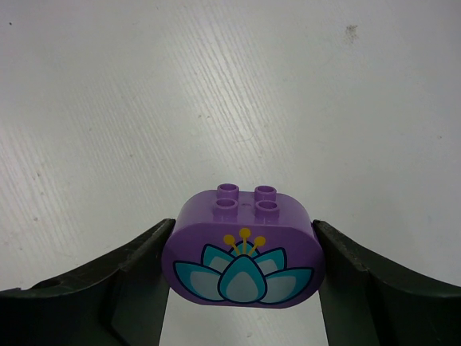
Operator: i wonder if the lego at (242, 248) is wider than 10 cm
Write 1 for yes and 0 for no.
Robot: 0
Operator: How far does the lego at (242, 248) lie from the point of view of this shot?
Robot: 11.7 cm
